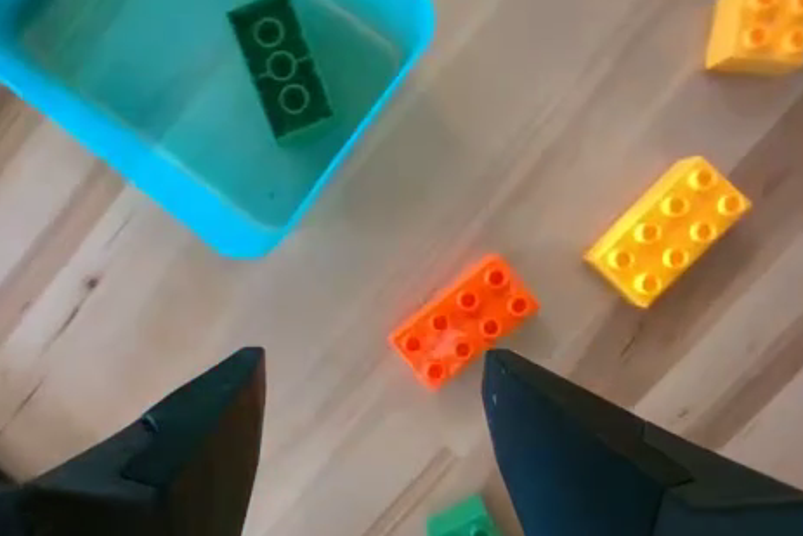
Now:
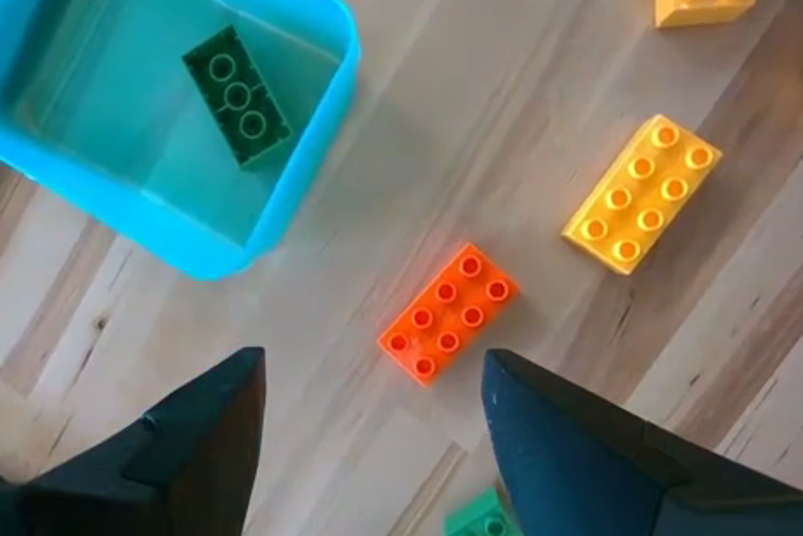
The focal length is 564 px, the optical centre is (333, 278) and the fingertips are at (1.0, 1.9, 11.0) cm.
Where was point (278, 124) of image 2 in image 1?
[322, 102]
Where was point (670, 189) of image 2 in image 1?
[698, 232]
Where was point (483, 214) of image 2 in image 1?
[510, 225]
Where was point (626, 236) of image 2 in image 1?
[650, 271]
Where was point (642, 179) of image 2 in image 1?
[674, 217]
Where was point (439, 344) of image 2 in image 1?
[454, 351]
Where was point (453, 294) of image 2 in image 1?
[475, 303]
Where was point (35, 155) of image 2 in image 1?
[43, 85]
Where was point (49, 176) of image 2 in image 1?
[56, 110]
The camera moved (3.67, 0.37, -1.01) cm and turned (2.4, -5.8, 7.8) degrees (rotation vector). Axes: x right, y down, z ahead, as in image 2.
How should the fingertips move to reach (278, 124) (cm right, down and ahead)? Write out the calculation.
Match in image 1: (322, 102)
Lens distortion: small
With the camera's turn undone = (322, 102) rotated by (-2.4, 5.8, -7.8) degrees = (357, 127)
Shift in x = 357 - 278 = 79 px
Pixels from centre = 357 - 333 = 24 px
Depth = (focal length × move right - pixels from centre × move ahead) / shift = (564 × 3.67 - 24 × (-1.01)) / 79 = (2069.88 - (-24.24)) / 79 = 2094.12 / 79 = 26.5 cm
Right of the camera = (x - centre x) × depth / focal length = (278 - 333) × 26.5 / 564 = -2.6 cm
Down from the camera = (y - centre y) × depth / focal length = (124 - 278) × 26.5 / 564 = -7.2 cm
Offset = (right, down, depth) - fingertips = (-2.6, -7.2, 26.5) - (1.0, 1.9, 11.0) = (-3.6, -9.1, 15.5) cm
Would the fingertips close on that exact spot? no
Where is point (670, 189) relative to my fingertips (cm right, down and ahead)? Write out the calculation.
Match in image 1: (698, 232)
Lens distortion: small
With the camera's turn undone = (698, 232) rotated by (-2.4, 5.8, -7.8) degrees = (774, 197)
Shift in x = 774 - 670 = 104 px
Pixels from centre = 774 - 333 = 441 px
Depth = (focal length × move right - pixels from centre × move ahead) / shift = (564 × 3.67 - 441 × (-1.01)) / 104 = (2069.88 - (-445.41)) / 104 = 2515.29 / 104 = 24.2 cm
Right of the camera ≈ 14.6 cm
Down from the camera ≈ -3.9 cm
Offset = (right, down, depth) - fingertips = (14.6, -3.9, 24.2) - (1.0, 1.9, 11.0) = (13.6, -5.8, 13.2) cm
Would the fingertips close on that exact spot? no
